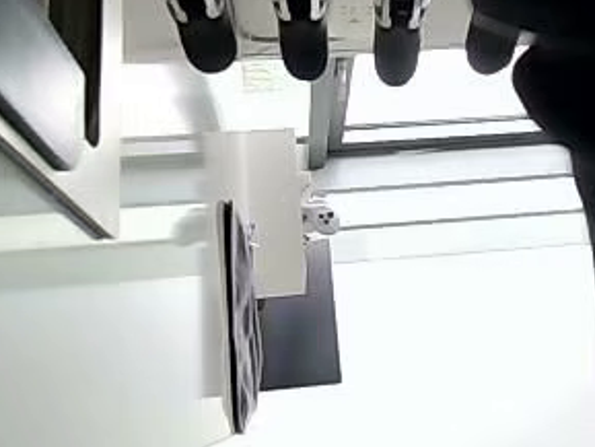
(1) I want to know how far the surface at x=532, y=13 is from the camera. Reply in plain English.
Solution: Approximately 0.058 m.
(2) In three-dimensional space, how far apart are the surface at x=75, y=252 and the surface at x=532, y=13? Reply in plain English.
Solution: I'd say 0.171 m.
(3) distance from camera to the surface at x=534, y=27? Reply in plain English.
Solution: The surface at x=534, y=27 sits about 0.060 m away.
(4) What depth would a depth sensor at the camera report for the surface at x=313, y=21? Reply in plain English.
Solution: Depth: 0.172 m.
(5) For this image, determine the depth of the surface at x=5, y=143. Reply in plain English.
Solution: Maybe 0.151 m.
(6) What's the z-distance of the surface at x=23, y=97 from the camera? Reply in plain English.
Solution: I'd say 0.146 m.
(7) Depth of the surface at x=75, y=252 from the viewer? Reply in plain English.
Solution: The depth is 0.203 m.
